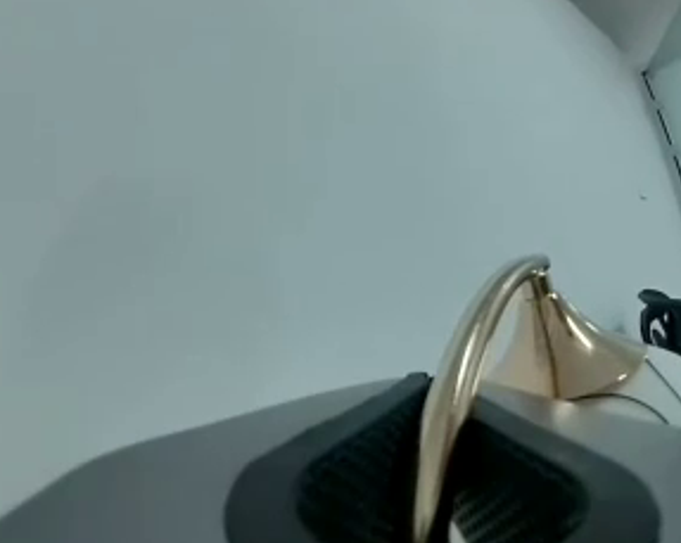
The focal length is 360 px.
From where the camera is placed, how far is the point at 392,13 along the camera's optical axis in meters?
0.60

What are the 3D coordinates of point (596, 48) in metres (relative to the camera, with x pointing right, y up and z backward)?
(1.219, 1.059, -1.218)

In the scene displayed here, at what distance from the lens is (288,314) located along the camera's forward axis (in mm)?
448

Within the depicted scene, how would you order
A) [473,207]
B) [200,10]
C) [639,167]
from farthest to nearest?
1. [639,167]
2. [473,207]
3. [200,10]

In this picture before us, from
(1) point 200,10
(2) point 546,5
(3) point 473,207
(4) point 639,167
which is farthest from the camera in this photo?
(4) point 639,167

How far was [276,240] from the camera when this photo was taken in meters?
0.45

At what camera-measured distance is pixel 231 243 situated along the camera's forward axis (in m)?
0.43

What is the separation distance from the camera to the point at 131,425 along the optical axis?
1.175 ft

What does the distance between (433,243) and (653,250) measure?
3.922 feet

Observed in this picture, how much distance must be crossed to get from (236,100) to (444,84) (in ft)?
1.41

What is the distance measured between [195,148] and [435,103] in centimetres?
44.4

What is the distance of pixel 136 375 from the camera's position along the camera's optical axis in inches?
14.47

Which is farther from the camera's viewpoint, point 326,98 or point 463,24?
point 463,24

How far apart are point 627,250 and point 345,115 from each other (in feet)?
3.43

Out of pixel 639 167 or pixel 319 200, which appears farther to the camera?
pixel 639 167

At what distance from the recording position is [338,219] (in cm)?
49.2

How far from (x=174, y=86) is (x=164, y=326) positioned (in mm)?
286

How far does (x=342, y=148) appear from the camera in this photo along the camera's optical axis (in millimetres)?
508

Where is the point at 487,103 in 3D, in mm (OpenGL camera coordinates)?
(324, 377, -695)

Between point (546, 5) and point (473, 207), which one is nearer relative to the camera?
point (473, 207)

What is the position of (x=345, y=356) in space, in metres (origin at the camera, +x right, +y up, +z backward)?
(0.005, -0.110, -0.472)

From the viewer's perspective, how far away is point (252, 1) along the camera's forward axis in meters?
0.46

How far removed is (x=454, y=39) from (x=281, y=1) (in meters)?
0.42
